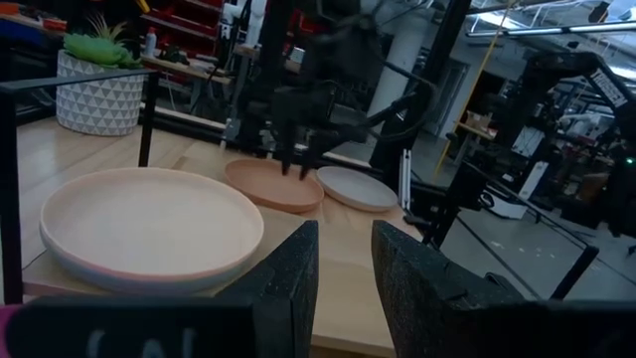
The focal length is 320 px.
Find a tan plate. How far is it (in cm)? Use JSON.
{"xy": [276, 190], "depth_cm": 61.6}
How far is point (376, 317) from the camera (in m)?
0.314
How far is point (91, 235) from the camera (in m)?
0.297
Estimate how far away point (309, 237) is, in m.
0.092
